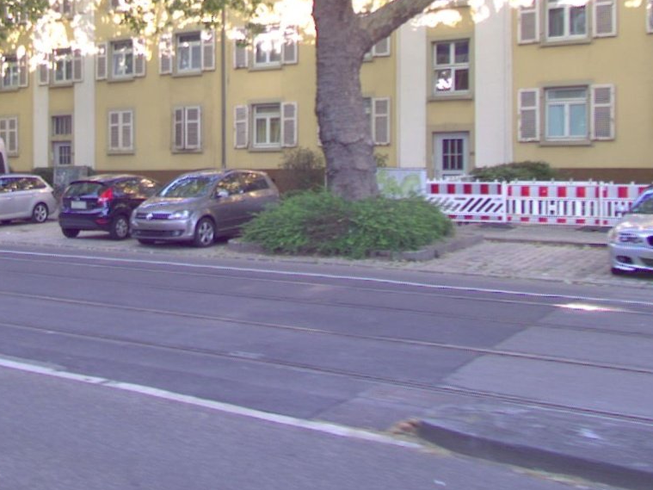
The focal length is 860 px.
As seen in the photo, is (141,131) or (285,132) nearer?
(285,132)

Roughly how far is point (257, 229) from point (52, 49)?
22.9 m

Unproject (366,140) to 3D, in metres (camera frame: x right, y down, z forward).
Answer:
(0.76, -2.02, 17.54)

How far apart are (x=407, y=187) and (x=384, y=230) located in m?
4.07

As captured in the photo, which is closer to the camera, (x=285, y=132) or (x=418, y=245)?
(x=418, y=245)

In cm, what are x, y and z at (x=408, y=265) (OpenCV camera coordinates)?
(129, 31, 1500)

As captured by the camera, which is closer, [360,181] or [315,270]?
[315,270]

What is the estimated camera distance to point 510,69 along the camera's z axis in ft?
91.3

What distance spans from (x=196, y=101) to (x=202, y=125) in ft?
3.14

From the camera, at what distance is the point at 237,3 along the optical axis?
26.8 metres

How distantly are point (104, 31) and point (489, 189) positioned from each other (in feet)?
64.1

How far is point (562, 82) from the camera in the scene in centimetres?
2731

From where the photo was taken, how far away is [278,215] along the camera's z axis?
55.7 feet

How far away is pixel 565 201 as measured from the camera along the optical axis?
21.5 meters

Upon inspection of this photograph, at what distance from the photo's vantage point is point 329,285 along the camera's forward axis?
1097 cm

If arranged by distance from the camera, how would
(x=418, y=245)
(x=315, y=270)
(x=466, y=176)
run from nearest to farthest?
(x=315, y=270), (x=418, y=245), (x=466, y=176)

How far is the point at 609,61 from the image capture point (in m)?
26.8

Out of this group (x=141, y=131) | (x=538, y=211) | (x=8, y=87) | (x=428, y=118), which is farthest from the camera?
(x=8, y=87)

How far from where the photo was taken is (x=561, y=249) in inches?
690

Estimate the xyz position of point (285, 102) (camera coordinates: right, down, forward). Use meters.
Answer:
(-1.50, -5.00, 31.18)

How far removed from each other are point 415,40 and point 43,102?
1682 cm

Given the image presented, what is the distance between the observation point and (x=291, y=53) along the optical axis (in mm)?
30873

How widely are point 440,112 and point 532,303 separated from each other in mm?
19532
